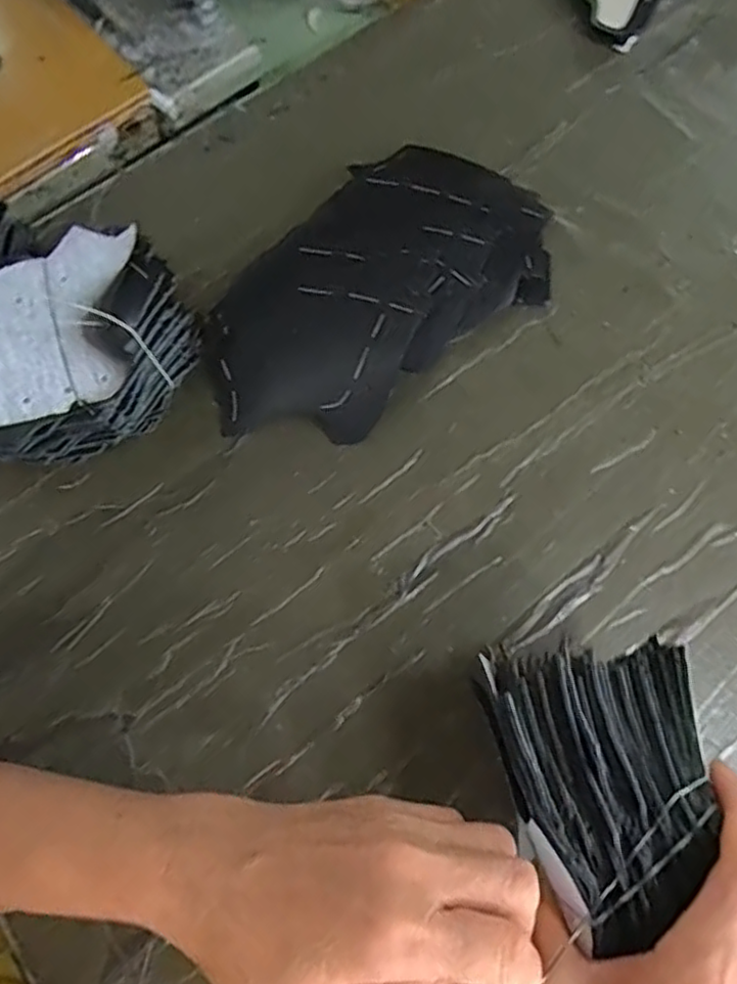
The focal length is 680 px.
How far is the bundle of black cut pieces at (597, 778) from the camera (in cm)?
29.2
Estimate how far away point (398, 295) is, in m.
0.44
